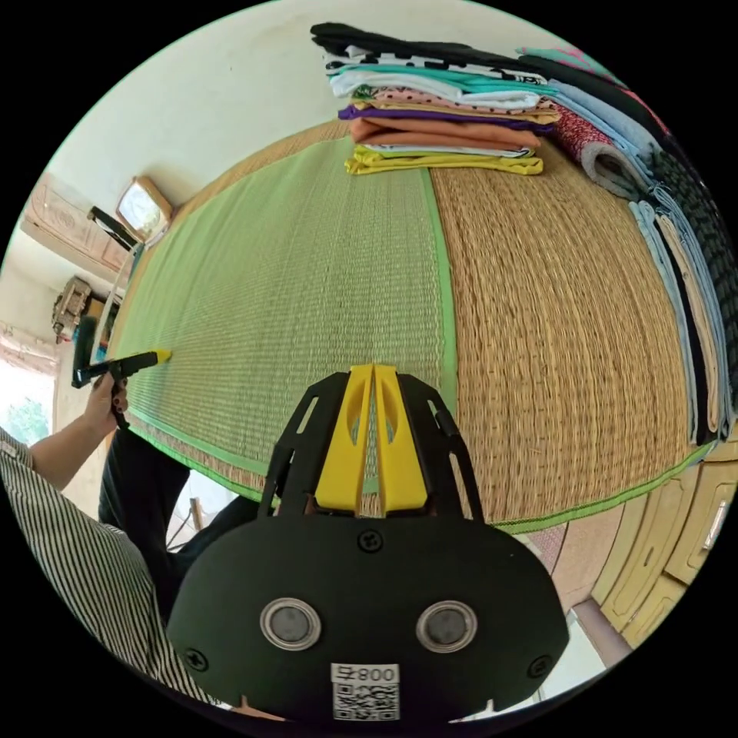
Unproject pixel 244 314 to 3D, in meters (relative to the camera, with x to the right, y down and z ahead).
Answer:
(-0.176, -0.082, 0.260)

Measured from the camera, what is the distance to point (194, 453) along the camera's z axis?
0.768 feet

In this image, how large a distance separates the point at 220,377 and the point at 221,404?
3.8cm

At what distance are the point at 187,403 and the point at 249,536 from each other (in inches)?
13.17

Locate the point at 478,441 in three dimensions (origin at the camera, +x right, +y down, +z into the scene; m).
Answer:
(0.087, 0.055, 0.159)

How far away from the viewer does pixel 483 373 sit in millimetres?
170

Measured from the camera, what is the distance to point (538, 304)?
0.168 metres

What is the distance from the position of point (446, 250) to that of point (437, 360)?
12.9cm

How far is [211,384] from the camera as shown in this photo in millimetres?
249

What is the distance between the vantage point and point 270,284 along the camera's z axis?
261mm

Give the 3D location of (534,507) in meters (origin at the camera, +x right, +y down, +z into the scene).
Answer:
(0.139, 0.113, 0.130)

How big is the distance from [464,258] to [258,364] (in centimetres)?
26.1

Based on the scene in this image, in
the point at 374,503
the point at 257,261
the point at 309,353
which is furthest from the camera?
the point at 257,261

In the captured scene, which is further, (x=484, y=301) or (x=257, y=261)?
(x=257, y=261)

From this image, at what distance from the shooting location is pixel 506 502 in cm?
13.9

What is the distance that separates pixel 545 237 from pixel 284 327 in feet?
1.110

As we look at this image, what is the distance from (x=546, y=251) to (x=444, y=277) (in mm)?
138

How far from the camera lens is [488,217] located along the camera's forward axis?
0.665 ft

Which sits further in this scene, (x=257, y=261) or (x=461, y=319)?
(x=257, y=261)

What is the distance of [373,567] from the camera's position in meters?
0.039

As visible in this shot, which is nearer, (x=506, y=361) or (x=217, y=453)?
(x=506, y=361)

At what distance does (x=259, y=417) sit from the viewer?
215 millimetres

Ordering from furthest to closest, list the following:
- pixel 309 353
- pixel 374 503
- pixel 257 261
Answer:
pixel 257 261
pixel 309 353
pixel 374 503
